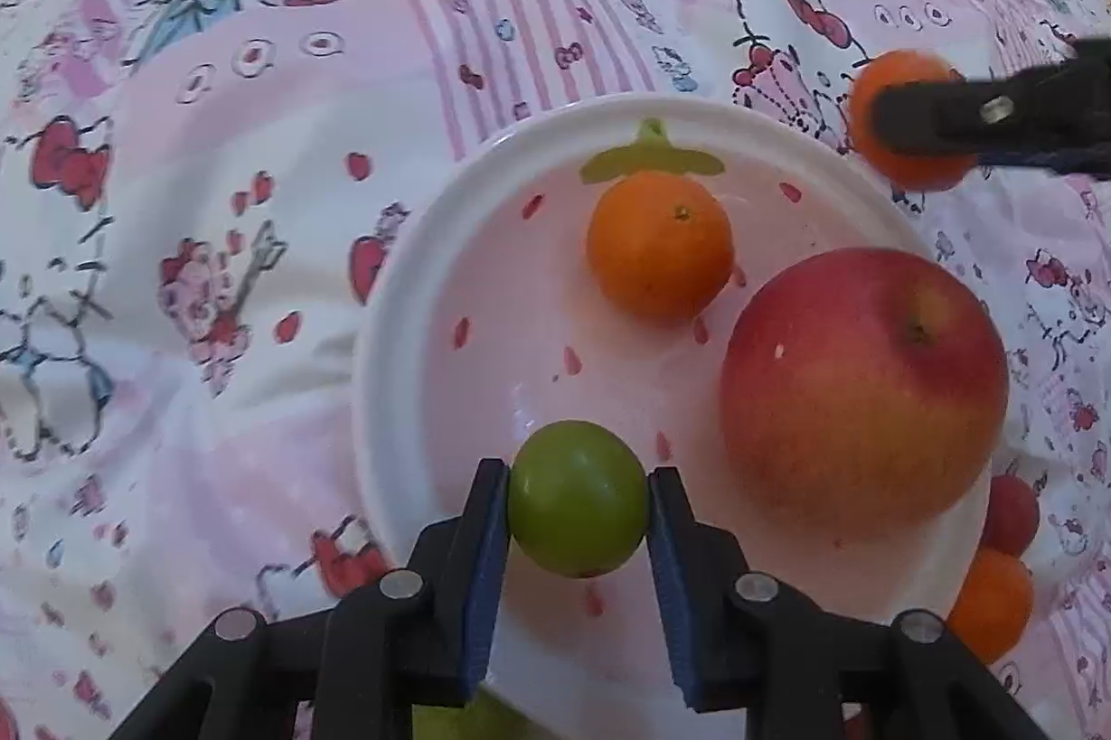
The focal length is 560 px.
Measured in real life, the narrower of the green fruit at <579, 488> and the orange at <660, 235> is the green fruit.
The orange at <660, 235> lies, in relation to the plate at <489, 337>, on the right side of it in the image.
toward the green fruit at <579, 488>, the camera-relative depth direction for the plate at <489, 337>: closer
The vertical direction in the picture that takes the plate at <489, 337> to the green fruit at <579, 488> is down.
